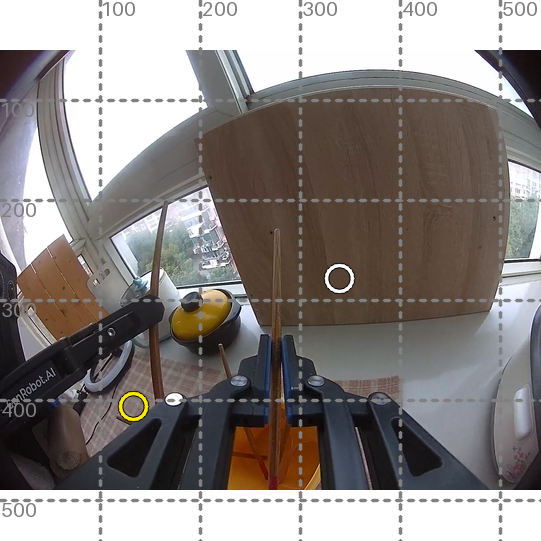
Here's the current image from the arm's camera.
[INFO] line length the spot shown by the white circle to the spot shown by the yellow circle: 54.8cm
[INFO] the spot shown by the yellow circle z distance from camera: 35.7cm
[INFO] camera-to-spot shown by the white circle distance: 34.9cm
